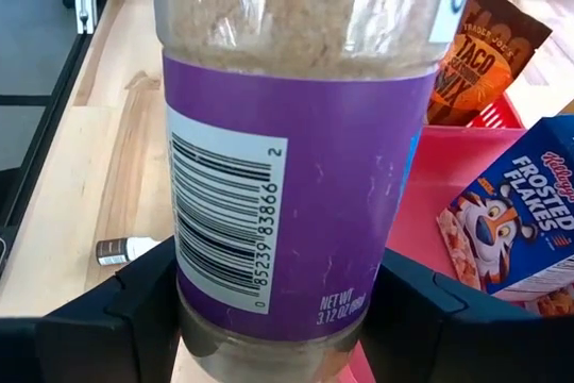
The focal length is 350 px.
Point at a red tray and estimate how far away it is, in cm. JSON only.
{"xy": [458, 150], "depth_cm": 28.3}
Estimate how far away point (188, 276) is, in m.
0.072
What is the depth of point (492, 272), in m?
0.228
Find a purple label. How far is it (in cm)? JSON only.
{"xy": [290, 147], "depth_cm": 5.0}
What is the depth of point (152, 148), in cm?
33.7
